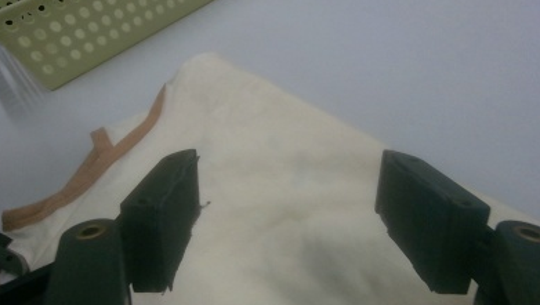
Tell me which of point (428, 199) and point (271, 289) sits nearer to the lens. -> point (428, 199)
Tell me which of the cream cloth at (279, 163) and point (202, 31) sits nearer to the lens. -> the cream cloth at (279, 163)
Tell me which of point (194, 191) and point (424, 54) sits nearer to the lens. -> point (194, 191)
